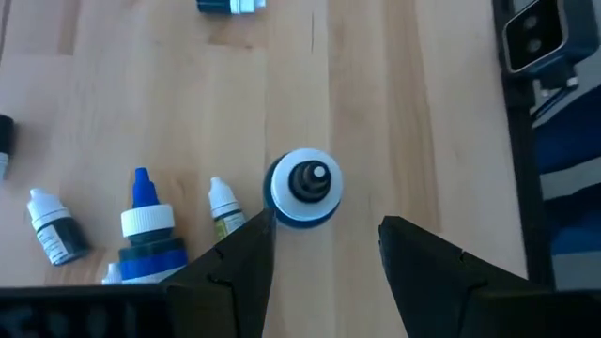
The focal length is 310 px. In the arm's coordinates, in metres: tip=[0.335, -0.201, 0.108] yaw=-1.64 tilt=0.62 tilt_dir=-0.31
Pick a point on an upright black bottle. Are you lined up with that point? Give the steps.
Upright black bottle: pixel (304, 186)
Going straight down, the gripper lands at: (294, 236)
Offset right in the image: about -0.009 m (measured in the arm's xy plane; from this camera angle, the point appears right of the landing spot)
Offset up in the image: about 0.014 m
Image right, in the arm's axes = (cos(yaw), sin(yaw)) = (cos(-1.64), sin(-1.64)) = (-0.069, -0.998)
Image up, in the arm's axes = (-sin(yaw), cos(yaw)) = (0.998, -0.069)
Move = offset right * image right + offset up * image up = -0.009 * (-0.069, -0.998) + 0.014 * (0.998, -0.069) = (0.015, 0.008) m
New position = tip + move = (0.335, -0.201) + (0.015, 0.008) = (0.350, -0.193) m
Length of the move = sqrt(0.015^2 + 0.008^2) = 0.017 m
Lined up (within 0.02 m)? 0.017 < 0.02, so yes
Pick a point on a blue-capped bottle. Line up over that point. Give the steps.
Blue-capped bottle: pixel (146, 225)
Going straight down, the gripper lands at: (294, 236)
Offset right in the image: about -0.085 m
Offset up in the image: about 0.004 m
Image right, in the arm's axes = (cos(yaw), sin(yaw)) = (cos(-1.64), sin(-1.64)) = (-0.069, -0.998)
Image up, in the arm's axes = (-sin(yaw), cos(yaw)) = (0.998, -0.069)
Move = offset right * image right + offset up * image up = -0.085 * (-0.069, -0.998) + 0.004 * (0.998, -0.069) = (0.010, 0.085) m
New position = tip + move = (0.335, -0.201) + (0.010, 0.085) = (0.345, -0.116) m
Length of the move = sqrt(0.010^2 + 0.085^2) = 0.086 m
Lined up to begin with (within 0.02 m)? 0.086 >= 0.02, so no
